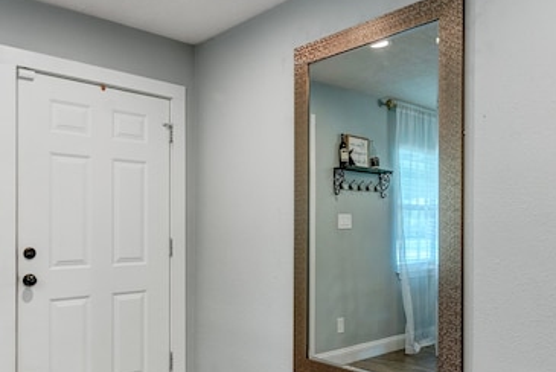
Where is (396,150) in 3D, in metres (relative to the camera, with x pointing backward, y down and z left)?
(-2.25, -0.15, -0.53)

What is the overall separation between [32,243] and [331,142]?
5.54 feet

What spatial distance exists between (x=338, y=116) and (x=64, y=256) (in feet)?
5.59

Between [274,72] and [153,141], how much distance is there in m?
0.92

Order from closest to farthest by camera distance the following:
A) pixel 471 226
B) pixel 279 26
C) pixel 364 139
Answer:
pixel 471 226 < pixel 364 139 < pixel 279 26

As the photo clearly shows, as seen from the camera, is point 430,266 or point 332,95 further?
point 332,95

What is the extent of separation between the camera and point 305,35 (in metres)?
2.72

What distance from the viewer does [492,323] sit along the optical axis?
1.83 metres

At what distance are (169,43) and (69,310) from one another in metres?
1.78

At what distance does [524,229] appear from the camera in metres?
1.78

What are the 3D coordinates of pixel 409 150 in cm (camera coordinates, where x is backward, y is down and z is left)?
(-220, -15, -57)

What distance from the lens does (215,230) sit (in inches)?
128

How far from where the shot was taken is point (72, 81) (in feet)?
9.74

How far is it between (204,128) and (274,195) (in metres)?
0.84

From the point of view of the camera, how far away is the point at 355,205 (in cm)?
248

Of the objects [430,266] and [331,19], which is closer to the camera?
[430,266]

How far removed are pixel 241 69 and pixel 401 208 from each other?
4.69ft

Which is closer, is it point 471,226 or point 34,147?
point 471,226

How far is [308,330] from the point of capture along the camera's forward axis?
2.57 meters

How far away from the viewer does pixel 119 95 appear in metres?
3.14

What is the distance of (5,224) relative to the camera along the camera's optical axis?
266 centimetres

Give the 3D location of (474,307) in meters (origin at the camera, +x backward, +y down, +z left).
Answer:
(-1.89, 0.47, -0.76)

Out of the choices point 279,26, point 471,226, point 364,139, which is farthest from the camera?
point 279,26
